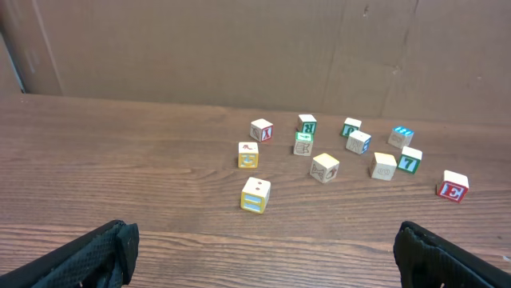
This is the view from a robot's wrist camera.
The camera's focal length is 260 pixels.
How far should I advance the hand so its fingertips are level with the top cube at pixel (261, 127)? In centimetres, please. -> Approx. 36.9 centimetres.
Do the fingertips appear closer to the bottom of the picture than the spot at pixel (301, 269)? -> No.
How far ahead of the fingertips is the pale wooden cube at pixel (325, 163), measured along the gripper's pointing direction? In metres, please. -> Approx. 0.263 metres.
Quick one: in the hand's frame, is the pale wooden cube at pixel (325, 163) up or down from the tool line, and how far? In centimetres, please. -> 12.2 centimetres down.
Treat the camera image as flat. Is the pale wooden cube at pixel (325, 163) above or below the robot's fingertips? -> Above.
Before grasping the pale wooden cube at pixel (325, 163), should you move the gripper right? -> Yes.
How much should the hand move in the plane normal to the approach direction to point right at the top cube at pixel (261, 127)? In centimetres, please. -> 0.8 centimetres right, 10.8 centimetres down.
